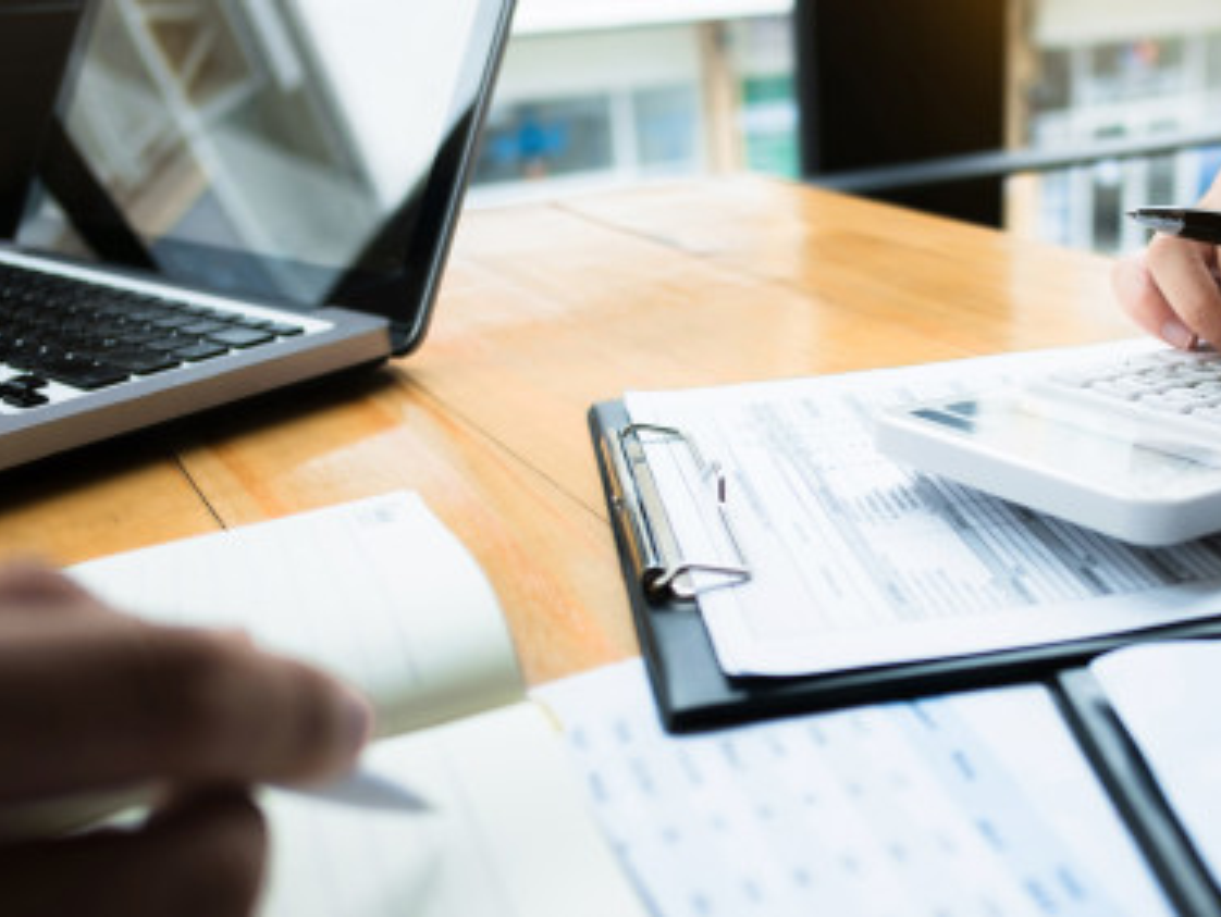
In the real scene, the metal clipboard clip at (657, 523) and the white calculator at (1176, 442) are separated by 178 mm, point to point.
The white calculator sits 549 mm from the camera.
